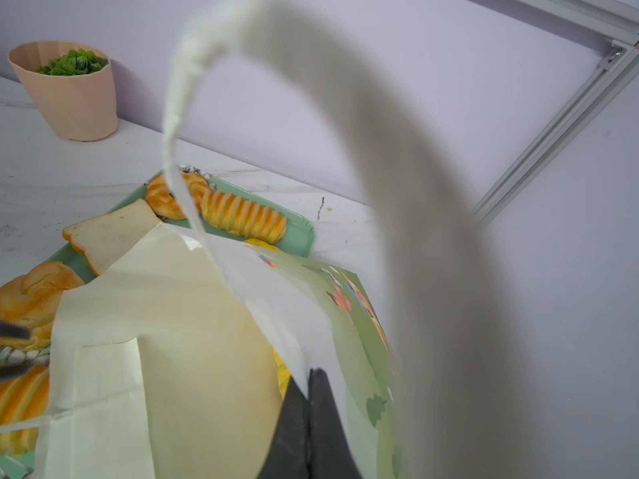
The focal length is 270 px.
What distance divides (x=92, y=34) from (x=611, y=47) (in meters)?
0.86

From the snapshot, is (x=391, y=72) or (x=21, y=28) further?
(x=21, y=28)

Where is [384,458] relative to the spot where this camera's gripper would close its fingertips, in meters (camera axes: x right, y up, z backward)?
(0.035, -0.044, -0.029)

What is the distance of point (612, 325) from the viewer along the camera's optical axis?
0.34 m

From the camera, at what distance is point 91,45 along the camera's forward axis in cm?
49.6

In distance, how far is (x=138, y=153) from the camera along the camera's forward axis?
51.0cm

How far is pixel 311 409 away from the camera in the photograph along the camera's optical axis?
0.252 ft

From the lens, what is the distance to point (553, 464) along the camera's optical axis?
35.6 centimetres

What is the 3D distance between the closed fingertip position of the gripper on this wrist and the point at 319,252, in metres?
0.40

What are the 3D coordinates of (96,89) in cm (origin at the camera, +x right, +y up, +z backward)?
(-38.7, 24.4, -43.8)

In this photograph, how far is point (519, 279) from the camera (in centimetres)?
47.7

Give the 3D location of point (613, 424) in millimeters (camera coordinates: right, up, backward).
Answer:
(316, -187, -313)

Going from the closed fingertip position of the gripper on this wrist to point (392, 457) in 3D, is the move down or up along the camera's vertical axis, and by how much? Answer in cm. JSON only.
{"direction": "down", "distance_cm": 4.9}

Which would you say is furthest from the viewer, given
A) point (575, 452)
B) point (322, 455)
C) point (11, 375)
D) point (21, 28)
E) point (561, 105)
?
point (21, 28)

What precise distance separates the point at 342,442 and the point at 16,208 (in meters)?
0.56

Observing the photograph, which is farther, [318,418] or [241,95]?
[241,95]

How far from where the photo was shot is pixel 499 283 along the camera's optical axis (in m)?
0.52

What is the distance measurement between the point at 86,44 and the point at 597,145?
2.957ft

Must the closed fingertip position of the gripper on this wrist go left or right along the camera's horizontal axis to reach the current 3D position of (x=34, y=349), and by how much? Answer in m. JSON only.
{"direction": "left", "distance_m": 0.304}

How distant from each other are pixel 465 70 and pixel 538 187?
230 mm

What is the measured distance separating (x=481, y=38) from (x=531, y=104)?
0.14m

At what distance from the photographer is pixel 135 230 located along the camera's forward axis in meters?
0.38

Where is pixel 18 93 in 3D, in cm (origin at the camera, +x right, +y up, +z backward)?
(-63.2, 28.7, -52.0)

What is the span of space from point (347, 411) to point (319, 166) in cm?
53.3

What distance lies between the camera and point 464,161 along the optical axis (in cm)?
53.9

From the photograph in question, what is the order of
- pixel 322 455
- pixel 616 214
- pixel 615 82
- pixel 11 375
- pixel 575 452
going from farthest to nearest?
pixel 615 82
pixel 616 214
pixel 575 452
pixel 11 375
pixel 322 455

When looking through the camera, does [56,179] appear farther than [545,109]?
No
